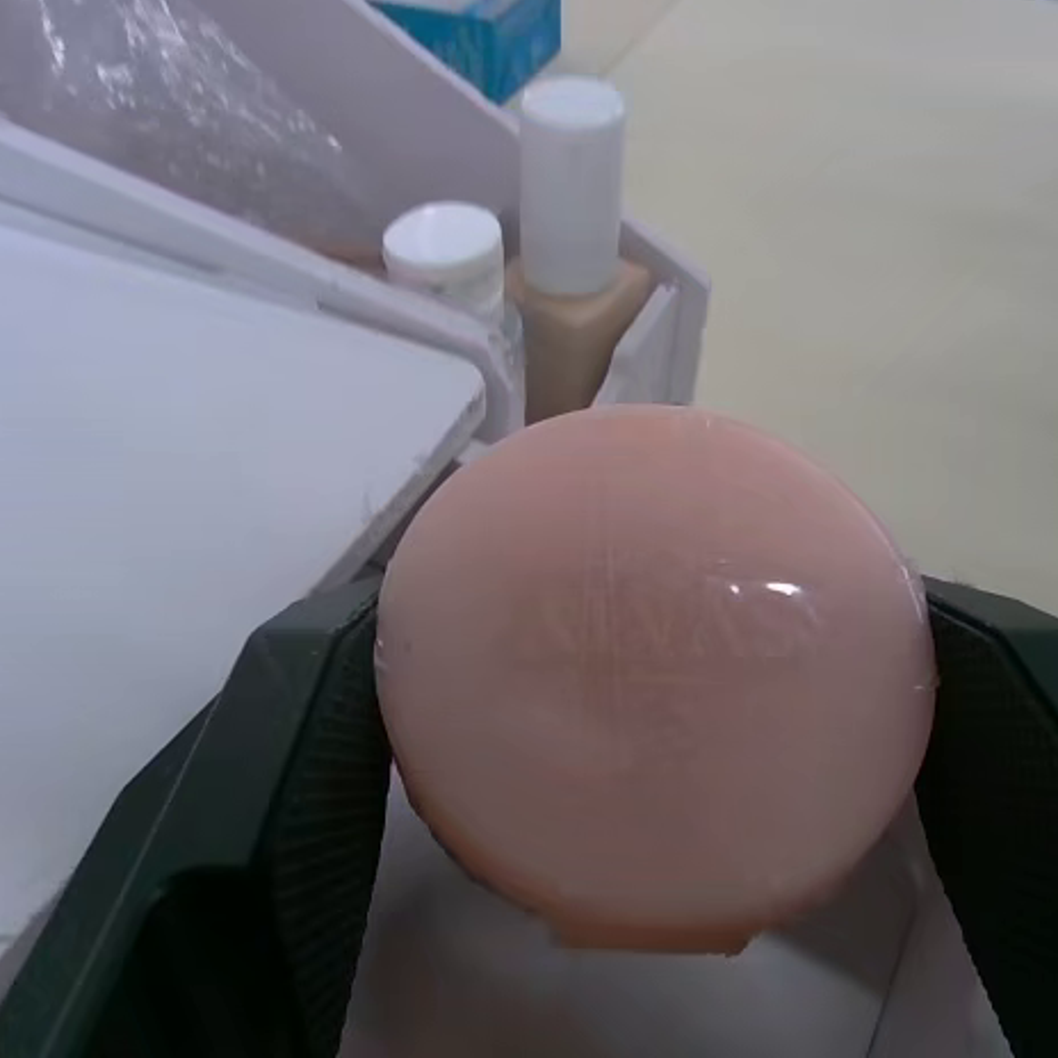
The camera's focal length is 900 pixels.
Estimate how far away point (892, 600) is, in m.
0.087
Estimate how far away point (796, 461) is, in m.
0.094
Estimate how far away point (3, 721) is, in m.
0.096
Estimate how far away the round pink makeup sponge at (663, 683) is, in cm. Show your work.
Physical size ≈ 5.4 cm
Edge pixels: (424, 506), (875, 840)
Apparent size = √((875 − 424)² + (840 − 506)²) = 561 px
Depth = focal length × physical size ÷ apparent size = 900 × 5.4 ÷ 561 = 8.7 cm
